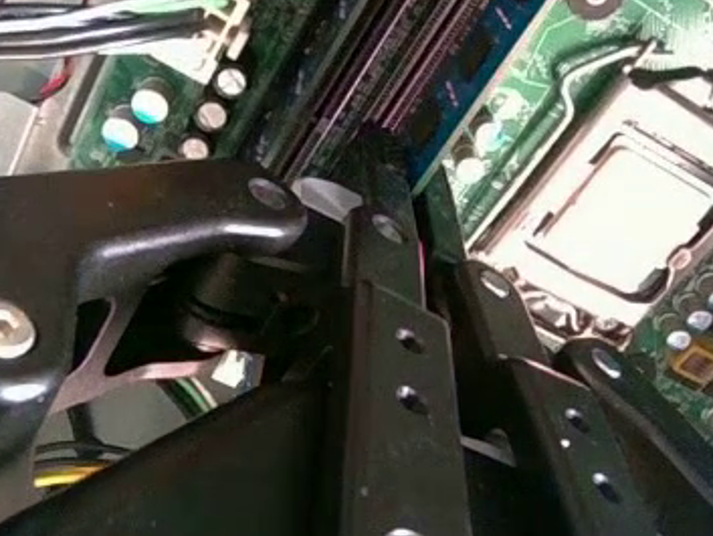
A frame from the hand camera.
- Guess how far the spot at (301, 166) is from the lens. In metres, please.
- 0.176 metres
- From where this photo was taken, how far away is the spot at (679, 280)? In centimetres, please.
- 19.7 centimetres
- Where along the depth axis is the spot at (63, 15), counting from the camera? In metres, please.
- 0.119 metres
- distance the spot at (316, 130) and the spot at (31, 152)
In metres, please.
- 0.073 metres
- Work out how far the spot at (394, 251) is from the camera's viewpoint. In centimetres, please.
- 12.2 centimetres
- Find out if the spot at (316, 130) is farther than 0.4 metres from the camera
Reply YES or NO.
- NO
